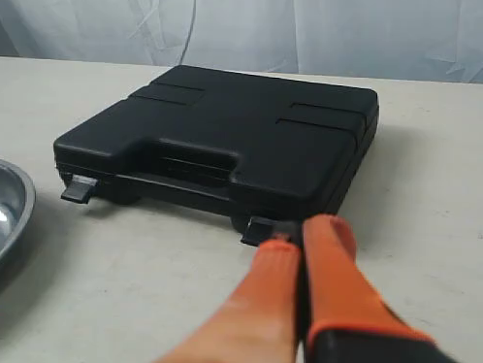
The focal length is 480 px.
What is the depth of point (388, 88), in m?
0.661
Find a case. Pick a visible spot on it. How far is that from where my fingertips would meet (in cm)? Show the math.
Where the fingertips would meet: pixel (303, 255), depth: about 12.0 cm
Case: pixel (224, 138), depth: about 45.1 cm
Forward = object depth - fingertip depth = 45.1 - 12.0 = 33.1 cm
Right of the fingertips: about -7.6 cm
Down from the fingertips: about -2.2 cm
Distance = sqrt(forward^2 + right^2 + down^2) = sqrt(33.1^2 + (-7.6)^2 + (-2.2)^2) = 34.0 cm
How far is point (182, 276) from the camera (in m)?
0.375
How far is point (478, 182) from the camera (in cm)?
46.6
